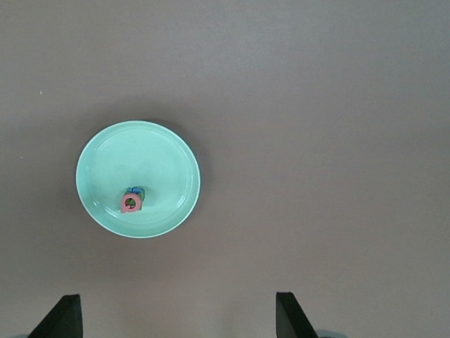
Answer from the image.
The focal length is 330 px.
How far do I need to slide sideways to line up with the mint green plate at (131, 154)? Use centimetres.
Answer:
Roughly 9.7 cm to the left for the mint green plate at (131, 154).
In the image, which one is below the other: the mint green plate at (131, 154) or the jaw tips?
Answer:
The jaw tips appear below the mint green plate at (131, 154) in the image.
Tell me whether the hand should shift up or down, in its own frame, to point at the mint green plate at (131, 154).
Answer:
In the gripper frame, pointing straight at the mint green plate at (131, 154) requires the gripper to move up.
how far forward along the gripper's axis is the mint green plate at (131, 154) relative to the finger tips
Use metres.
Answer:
About 0.383 m.
